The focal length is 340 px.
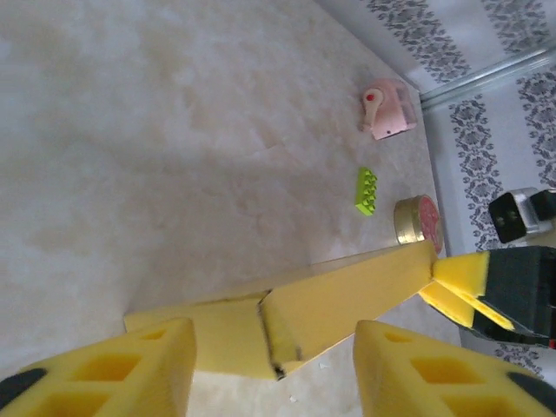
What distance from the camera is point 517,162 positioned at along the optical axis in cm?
68.3

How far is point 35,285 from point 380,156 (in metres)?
0.491

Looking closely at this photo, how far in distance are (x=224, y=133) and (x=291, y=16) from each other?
0.229m

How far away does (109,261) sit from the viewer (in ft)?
0.729

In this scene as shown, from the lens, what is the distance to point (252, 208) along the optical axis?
324 millimetres

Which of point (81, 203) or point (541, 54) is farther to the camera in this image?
point (541, 54)

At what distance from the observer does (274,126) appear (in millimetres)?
371

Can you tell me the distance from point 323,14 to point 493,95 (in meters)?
0.459

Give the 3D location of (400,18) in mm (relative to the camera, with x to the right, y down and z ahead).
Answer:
(219, -328, 576)

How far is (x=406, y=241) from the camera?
0.531m

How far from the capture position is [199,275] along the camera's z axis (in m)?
0.269

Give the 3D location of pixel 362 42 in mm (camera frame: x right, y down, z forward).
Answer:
(162, -304, 609)

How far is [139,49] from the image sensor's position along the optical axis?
0.270m

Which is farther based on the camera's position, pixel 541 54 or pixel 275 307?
pixel 541 54

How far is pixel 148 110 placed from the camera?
0.871ft

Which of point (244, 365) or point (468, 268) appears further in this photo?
point (468, 268)

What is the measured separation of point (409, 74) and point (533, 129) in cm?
26.6
